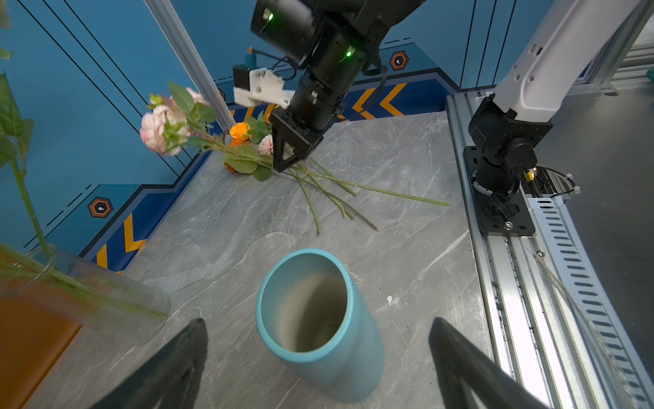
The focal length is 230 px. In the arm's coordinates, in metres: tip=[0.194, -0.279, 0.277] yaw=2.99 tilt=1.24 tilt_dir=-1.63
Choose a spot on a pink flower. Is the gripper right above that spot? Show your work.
Pink flower: at (159, 127)
Going straight down, the gripper lands at: (374, 399)
Error right in the picture ≈ -0.229 m
Error up in the picture ≈ 0.267 m
Picture right, in the arm's axes = (cos(yaw), sin(yaw)) = (cos(2.99), sin(2.99)) = (-0.989, 0.151)
Picture up, in the arm's axes = (-sin(yaw), cos(yaw)) = (-0.151, -0.989)
Move = error right * picture right + error up * picture up = -0.229 * (-0.989, 0.151) + 0.267 * (-0.151, -0.989) = (0.186, -0.299) m
Target = tip + move = (0.194, -0.279) + (0.186, -0.299) = (0.380, -0.578) m
Distance to move = sqrt(0.186^2 + (-0.299)^2) = 0.352 m
Lined up (within 0.02 m)? 0.352 >= 0.02, so no
